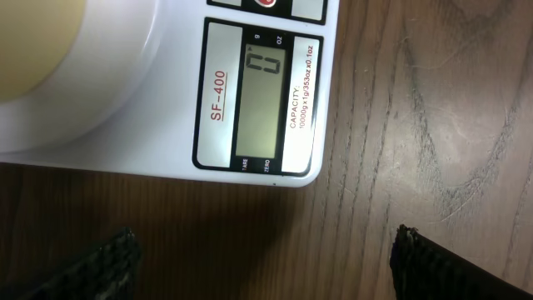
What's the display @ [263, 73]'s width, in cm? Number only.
1.9
